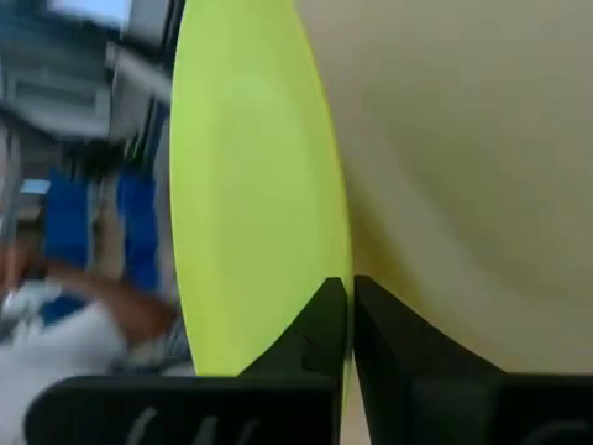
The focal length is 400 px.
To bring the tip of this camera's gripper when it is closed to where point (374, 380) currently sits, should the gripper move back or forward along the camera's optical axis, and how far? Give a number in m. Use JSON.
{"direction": "back", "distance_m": 0.035}

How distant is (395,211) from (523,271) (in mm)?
65

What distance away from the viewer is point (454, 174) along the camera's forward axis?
156mm

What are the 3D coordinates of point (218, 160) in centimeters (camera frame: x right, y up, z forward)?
(-3.7, 2.9, 18.7)

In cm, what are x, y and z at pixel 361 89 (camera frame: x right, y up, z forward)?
(3.6, 7.3, 21.8)

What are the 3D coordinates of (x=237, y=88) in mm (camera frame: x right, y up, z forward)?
(-24, 54, 162)

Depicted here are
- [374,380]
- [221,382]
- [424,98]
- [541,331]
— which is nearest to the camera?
[221,382]

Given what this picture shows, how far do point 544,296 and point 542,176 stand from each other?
3.8 centimetres

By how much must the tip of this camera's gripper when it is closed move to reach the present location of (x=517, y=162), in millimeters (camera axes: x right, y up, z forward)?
(62, 39, 24)

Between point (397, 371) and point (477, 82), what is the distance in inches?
5.12

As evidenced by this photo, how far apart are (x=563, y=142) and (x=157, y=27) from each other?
603mm

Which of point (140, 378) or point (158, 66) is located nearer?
point (140, 378)

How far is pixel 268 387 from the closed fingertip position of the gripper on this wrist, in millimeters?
76

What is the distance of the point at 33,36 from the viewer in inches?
20.69

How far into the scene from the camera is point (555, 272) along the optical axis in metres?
0.12

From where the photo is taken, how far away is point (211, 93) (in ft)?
0.59

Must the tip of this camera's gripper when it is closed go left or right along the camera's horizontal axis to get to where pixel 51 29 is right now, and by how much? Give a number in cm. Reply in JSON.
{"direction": "left", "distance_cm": 33.7}

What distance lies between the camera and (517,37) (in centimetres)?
13.7

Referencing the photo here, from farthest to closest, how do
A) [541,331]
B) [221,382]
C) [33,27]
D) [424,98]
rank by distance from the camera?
[33,27]
[424,98]
[541,331]
[221,382]

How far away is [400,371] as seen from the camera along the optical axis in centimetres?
6.0

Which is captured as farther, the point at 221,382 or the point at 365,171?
the point at 365,171

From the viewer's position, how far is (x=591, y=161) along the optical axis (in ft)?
0.37

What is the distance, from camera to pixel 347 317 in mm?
86

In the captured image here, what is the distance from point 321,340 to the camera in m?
0.07

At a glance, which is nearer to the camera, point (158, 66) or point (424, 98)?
point (424, 98)

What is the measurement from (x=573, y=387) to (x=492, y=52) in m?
0.14

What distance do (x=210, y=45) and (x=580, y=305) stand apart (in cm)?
16.6
